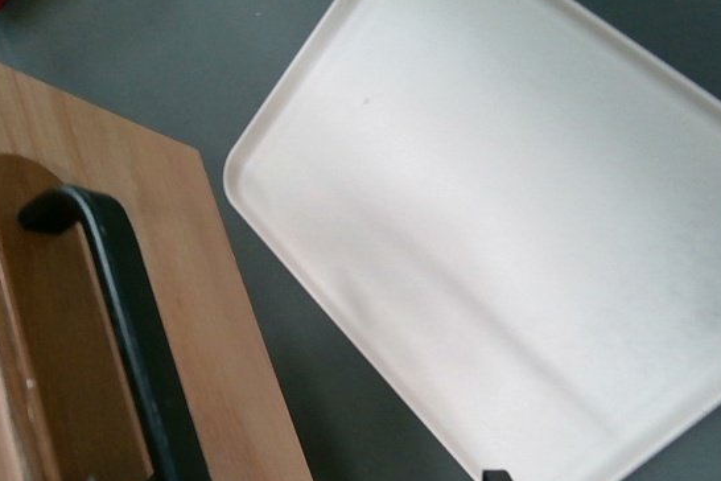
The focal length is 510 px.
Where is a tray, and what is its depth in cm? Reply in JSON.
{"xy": [530, 218], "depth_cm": 34.5}
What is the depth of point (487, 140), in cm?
35.6
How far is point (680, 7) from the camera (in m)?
0.308
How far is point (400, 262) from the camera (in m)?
0.384
